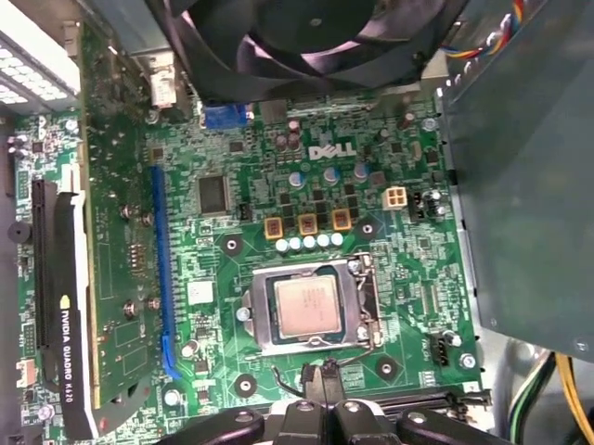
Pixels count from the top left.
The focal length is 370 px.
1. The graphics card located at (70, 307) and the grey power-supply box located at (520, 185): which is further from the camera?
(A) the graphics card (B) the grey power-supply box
B
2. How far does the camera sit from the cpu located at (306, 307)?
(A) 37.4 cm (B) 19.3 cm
B
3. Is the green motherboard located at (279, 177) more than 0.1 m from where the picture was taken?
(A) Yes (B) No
A
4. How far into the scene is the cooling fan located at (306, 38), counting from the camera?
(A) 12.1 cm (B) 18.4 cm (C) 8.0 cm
A
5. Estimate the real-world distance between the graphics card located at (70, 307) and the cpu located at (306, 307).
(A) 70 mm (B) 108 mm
B
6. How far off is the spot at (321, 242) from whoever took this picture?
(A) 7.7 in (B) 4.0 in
A
